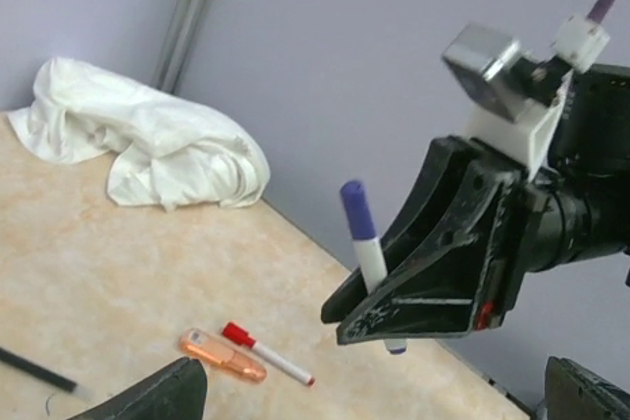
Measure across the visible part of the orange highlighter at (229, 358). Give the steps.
Physical size: about 8.5 cm
Edges: (183, 337), (266, 375)
Size in the image = sqrt((266 - 183)^2 + (375 - 337)^2) = 91 px
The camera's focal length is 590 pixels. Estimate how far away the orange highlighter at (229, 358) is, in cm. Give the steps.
Distance = focal length * physical size / size in the image = 590 * 8.5 / 91 = 55.1 cm
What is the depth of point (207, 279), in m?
0.634
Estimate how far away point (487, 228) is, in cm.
30.8
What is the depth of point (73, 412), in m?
0.451
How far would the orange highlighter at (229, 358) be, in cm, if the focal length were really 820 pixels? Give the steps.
Distance = focal length * physical size / size in the image = 820 * 8.5 / 91 = 76.6 cm
